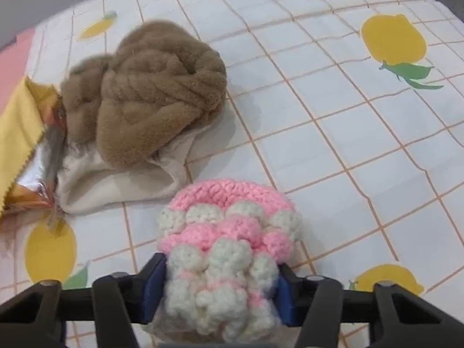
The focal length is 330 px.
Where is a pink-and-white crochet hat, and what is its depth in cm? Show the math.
Location: (227, 232)
Edges: (168, 259), (285, 261)
Size in the image = sqrt((285 - 168)^2 + (261 - 259)^2) = 117 px
True size ≈ 4.5 cm
Distance from the camera = focal length * true size / size in the image = 330 * 4.5 / 117 = 12.7 cm
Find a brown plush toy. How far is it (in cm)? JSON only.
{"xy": [161, 85], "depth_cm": 18.5}
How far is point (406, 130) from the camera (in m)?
0.204
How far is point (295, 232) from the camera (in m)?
0.131
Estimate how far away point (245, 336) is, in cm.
10.5
